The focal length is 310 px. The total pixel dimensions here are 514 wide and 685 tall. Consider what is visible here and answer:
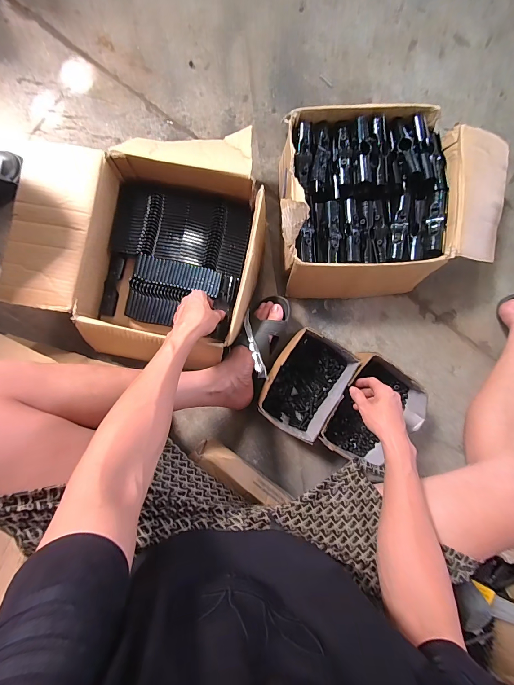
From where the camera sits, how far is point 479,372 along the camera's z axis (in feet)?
2.390

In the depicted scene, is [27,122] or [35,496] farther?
[27,122]

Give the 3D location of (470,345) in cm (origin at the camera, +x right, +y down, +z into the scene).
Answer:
(50.5, 0.7, 73.0)

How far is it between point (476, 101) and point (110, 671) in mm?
1127

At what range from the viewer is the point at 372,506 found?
488 mm

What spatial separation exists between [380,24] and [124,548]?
112.5 cm

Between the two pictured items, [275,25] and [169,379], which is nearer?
[169,379]

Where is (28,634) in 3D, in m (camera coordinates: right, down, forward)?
(-0.137, 0.175, 0.186)

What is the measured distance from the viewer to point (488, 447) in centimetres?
53.5

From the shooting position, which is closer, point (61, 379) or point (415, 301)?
point (61, 379)

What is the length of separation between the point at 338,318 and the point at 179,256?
1.222ft

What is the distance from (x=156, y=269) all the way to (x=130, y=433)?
381 mm

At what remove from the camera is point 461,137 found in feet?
1.963

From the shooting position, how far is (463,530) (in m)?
0.454

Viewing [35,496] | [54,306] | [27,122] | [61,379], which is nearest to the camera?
[35,496]

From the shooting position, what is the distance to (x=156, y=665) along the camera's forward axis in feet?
0.657

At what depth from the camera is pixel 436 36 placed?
2.436ft

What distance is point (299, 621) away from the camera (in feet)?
1.044

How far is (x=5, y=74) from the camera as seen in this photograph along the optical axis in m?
0.687

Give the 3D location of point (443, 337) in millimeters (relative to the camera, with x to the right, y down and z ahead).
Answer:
(438, -12, 727)

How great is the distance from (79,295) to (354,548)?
0.608m

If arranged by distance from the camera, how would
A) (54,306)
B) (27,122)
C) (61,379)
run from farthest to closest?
(27,122) > (54,306) > (61,379)

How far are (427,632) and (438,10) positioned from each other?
1.221 m
